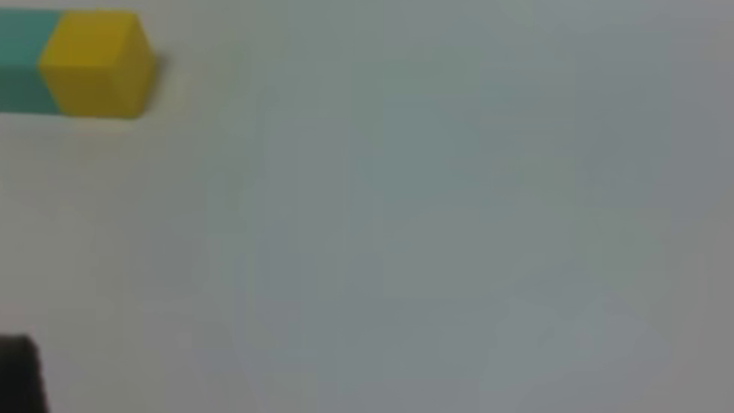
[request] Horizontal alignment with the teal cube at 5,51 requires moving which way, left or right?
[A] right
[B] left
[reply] [B]
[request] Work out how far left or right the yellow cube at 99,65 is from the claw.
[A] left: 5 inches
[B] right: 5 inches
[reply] [A]
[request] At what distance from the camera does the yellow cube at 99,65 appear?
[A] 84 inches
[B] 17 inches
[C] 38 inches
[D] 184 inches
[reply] [B]
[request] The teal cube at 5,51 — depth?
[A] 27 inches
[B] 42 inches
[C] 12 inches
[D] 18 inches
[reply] [D]
